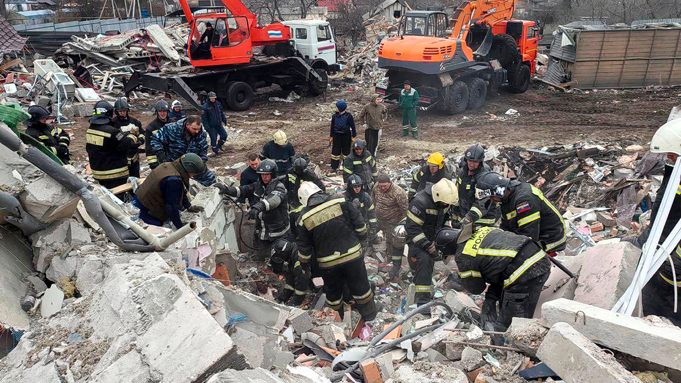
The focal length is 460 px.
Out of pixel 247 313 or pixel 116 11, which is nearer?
pixel 247 313

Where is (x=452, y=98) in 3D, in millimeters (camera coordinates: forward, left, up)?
(12398, -3021, 2505)

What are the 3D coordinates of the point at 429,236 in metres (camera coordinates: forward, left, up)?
(5.34, -1.03, -0.52)

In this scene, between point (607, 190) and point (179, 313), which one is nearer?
point (179, 313)

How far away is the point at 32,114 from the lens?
610cm

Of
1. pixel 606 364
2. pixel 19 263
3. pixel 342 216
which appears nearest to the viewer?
pixel 606 364

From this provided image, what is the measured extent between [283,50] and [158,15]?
706 inches

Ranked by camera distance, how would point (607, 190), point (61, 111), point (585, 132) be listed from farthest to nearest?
1. point (61, 111)
2. point (585, 132)
3. point (607, 190)

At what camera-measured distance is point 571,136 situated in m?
10.7

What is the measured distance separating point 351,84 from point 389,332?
1482cm

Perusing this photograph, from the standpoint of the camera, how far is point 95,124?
19.2 feet

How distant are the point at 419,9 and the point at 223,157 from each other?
18.7 m

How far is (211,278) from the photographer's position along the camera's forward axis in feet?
14.1

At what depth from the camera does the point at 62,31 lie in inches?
821

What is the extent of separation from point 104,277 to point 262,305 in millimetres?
1190

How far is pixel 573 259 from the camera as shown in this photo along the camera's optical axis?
15.3 feet

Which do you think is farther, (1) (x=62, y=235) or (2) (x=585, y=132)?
(2) (x=585, y=132)

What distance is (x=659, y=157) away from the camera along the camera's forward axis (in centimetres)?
710

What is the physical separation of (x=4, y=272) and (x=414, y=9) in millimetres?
26661

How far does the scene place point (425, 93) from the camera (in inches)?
476

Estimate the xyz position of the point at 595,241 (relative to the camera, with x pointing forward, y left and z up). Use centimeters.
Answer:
(614, -340, -67)

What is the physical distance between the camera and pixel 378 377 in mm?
3082

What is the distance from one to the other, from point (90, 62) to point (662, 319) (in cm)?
1843
